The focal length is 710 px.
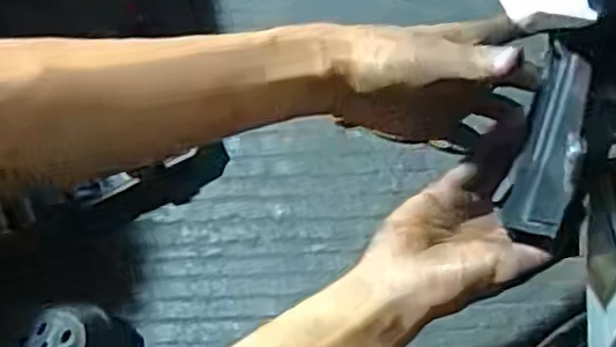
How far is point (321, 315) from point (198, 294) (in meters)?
0.280

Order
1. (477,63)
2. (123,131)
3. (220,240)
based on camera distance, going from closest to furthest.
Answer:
1. (477,63)
2. (123,131)
3. (220,240)

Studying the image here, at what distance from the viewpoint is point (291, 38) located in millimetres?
412

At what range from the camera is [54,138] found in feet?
1.243

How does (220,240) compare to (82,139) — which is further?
(220,240)

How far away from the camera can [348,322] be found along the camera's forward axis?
0.392 m

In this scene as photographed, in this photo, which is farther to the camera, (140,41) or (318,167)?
(318,167)

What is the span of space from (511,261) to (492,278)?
0.56 inches

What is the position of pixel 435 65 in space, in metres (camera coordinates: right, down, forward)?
(0.069, -0.058, 0.378)

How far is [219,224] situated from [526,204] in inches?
18.10

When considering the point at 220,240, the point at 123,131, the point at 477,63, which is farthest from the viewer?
the point at 220,240

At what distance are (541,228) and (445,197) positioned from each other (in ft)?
0.623

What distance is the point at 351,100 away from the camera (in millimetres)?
424

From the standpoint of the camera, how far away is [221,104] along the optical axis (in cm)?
40.2

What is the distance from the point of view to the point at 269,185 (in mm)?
695

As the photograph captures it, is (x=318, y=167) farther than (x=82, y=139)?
Yes

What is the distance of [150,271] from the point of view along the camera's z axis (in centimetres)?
67.6

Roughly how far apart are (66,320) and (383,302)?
31.4 cm

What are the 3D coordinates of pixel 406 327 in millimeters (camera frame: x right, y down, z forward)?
(57, 89, 401)

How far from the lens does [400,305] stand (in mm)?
398

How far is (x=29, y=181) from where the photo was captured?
1.261 feet

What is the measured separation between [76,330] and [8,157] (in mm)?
269

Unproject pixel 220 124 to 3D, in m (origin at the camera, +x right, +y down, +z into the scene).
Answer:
(-0.046, -0.026, 0.408)
